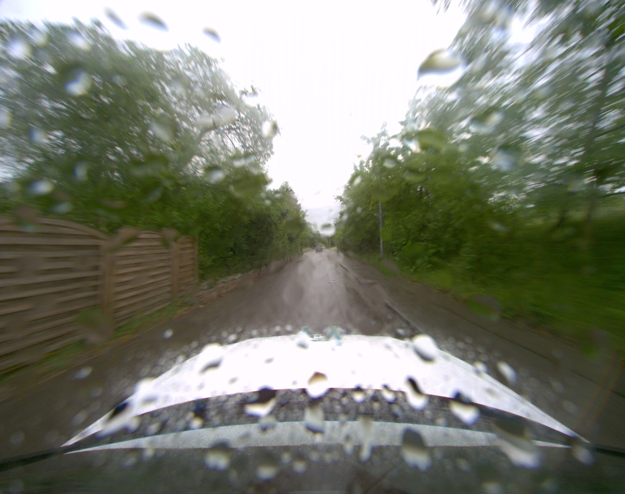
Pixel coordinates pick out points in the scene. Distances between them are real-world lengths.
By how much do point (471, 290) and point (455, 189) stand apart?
2.45m

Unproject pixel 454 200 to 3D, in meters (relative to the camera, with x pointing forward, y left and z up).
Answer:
(6.71, -3.95, 1.29)

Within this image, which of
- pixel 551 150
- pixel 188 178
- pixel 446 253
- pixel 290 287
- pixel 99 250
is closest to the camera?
pixel 551 150

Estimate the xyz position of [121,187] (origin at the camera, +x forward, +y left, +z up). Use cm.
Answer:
(778, 650, 190)

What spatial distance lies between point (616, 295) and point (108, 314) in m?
7.65

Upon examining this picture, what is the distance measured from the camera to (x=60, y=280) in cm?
325

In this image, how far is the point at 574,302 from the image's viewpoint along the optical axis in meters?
3.50

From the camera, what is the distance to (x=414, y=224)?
9.01m

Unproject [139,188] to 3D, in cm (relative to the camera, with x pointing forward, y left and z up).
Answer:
(713, 542, 173)

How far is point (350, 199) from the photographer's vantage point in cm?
1821

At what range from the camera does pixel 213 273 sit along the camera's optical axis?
305 inches

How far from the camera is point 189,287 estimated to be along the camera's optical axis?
659 cm

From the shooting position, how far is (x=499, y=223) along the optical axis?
238 inches

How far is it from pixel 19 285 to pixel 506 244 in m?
8.08

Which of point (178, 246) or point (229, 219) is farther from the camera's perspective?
point (229, 219)

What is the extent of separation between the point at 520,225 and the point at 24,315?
8.91m

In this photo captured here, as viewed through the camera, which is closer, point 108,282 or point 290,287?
point 108,282

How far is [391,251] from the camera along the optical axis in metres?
13.3

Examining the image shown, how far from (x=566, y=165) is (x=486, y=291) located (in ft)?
8.87

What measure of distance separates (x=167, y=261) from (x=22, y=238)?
284 cm

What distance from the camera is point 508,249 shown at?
221 inches

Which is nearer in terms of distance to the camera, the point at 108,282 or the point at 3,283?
the point at 3,283

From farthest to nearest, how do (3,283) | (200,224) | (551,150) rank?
(200,224) → (551,150) → (3,283)
